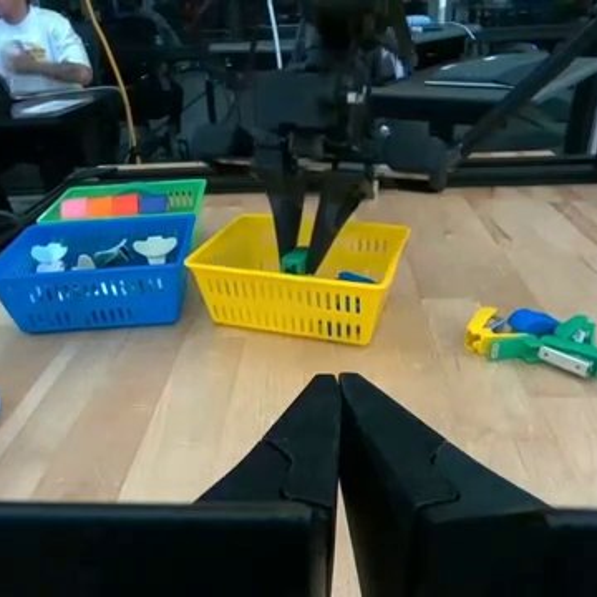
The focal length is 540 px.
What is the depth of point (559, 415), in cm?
31.2
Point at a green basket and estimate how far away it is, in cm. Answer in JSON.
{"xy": [184, 191], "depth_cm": 58.6}
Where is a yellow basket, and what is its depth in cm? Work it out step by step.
Position in the image: (324, 307)
Edges: (186, 264), (390, 286)
Size in the image = √((390 - 186)² + (286 - 264)²) = 205 px
Real size ≈ 14.7 cm
Distance = focal length · real size / size in the image = 540 · 14.7 / 205 = 38.7 cm
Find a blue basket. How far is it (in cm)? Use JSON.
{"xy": [125, 296], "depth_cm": 40.9}
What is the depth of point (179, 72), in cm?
288.9
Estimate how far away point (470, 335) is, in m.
0.37
